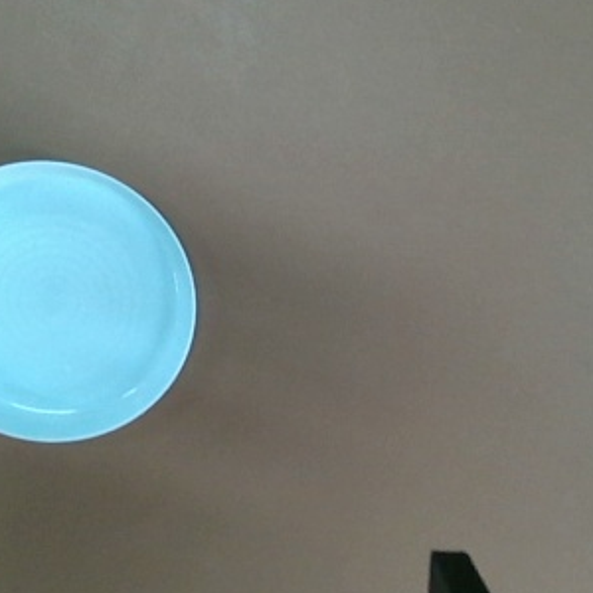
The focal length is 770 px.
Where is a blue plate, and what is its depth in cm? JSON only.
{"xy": [44, 289], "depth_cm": 50.0}
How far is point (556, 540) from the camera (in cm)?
58.9
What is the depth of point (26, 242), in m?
0.490
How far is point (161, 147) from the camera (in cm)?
48.7
